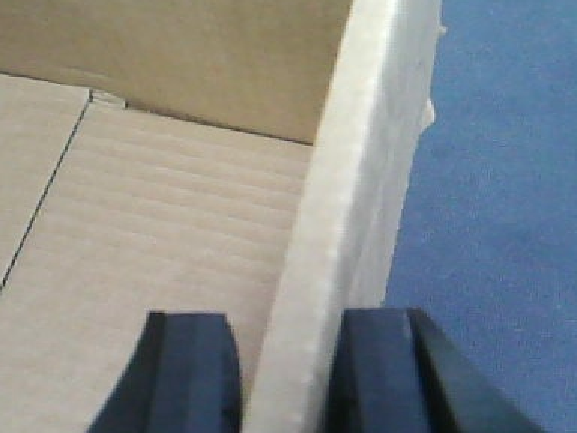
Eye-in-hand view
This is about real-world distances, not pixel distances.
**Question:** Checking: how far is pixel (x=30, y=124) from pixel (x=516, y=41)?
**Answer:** About 0.469 metres apart.

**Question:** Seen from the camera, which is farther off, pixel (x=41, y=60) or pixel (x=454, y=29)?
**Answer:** Pixel (x=454, y=29) is further away.

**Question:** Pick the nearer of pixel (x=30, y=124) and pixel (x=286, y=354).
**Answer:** Pixel (x=286, y=354) is nearer the lens.

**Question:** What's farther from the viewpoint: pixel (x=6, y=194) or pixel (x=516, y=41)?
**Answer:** I think pixel (x=516, y=41).

